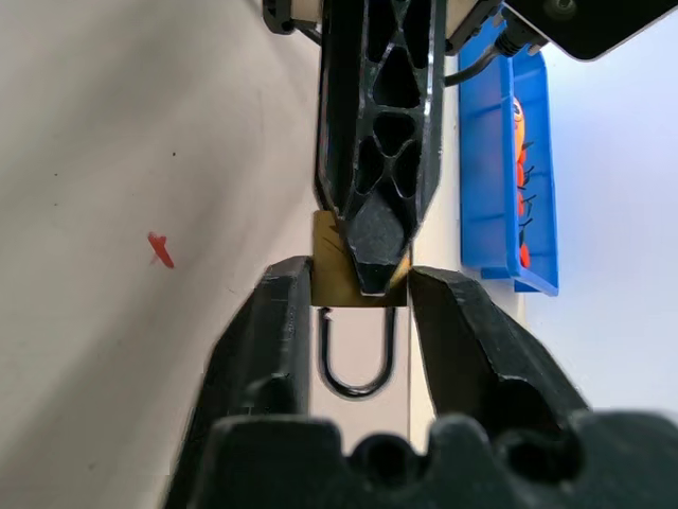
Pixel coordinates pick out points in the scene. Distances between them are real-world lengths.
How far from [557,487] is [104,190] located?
0.503 ft

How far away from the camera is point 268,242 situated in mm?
210

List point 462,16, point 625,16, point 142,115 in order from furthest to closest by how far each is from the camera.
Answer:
1. point 142,115
2. point 462,16
3. point 625,16

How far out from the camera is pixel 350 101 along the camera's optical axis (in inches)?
3.70

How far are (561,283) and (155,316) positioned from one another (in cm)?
59.3

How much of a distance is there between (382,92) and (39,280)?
0.115 meters

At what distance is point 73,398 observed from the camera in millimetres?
129

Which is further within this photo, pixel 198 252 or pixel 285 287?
pixel 198 252

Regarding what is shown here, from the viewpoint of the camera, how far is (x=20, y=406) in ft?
0.386

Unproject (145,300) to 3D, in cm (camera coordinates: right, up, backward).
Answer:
(-7.1, -1.8, -15.4)

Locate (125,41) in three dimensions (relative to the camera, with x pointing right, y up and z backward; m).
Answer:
(-0.081, 0.081, -0.159)

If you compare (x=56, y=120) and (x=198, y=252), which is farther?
(x=198, y=252)

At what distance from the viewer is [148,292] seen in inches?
6.11

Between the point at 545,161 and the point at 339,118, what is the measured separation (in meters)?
0.576

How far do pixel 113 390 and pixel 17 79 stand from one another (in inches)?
4.10

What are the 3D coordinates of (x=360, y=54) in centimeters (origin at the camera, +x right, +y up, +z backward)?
(0.5, 4.4, -9.2)

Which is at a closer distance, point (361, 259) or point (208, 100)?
point (361, 259)

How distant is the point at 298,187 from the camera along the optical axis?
0.232m

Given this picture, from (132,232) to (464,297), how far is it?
124 millimetres

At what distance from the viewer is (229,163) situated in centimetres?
19.5

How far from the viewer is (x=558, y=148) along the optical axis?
639 millimetres

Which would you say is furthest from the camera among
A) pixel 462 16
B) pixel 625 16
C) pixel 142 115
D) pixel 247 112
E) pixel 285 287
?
pixel 247 112

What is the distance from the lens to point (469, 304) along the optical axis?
7.7 centimetres
